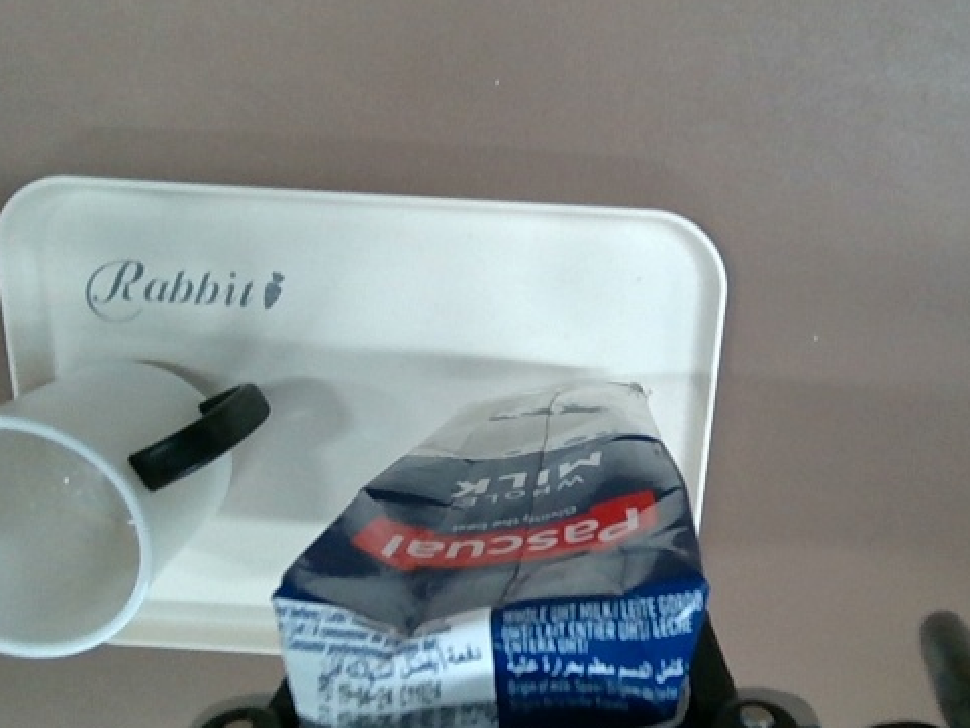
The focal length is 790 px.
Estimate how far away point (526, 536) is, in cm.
11.7
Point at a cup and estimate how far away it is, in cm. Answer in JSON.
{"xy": [59, 498], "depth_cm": 34.1}
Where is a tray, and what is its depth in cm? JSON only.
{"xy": [376, 312], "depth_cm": 34.0}
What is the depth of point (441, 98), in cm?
31.8
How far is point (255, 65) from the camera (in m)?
0.315
